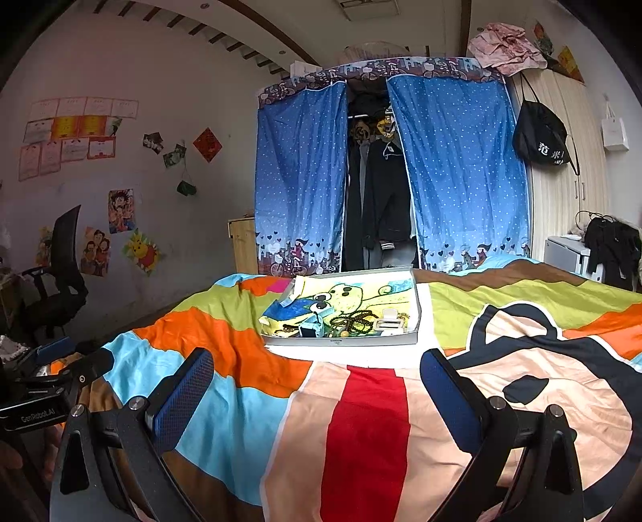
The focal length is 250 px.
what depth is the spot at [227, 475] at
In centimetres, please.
23.2 centimetres, roughly.
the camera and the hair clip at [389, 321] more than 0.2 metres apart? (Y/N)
Y
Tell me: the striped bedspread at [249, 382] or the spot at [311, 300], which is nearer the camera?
The striped bedspread at [249, 382] is nearer the lens.
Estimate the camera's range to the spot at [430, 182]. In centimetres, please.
It's about 109.4 centimetres away.
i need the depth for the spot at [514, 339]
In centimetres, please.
Looks like 39.0 centimetres.
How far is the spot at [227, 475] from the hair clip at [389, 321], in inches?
15.7 inches
